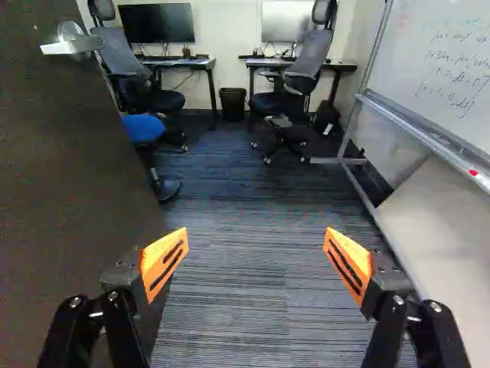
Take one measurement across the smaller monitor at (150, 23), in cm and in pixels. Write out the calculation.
True span ≈ 82.9 cm
Edges: (122, 24), (192, 22)
Apparent span = sqrt((192 - 122)^2 + (24 - 22)^2) = 70 px
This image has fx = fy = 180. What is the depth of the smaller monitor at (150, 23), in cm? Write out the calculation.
Distance from the camera = focal length * true span / apparent span = 180 * 82.9 / 70 = 213.2 cm
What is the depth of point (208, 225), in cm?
126.6
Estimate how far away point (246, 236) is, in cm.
119.6
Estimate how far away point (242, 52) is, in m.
2.35
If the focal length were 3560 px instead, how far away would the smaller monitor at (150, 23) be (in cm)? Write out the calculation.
Distance from the camera = focal length * true span / apparent span = 3560 * 82.9 / 70 = 4216.1 cm
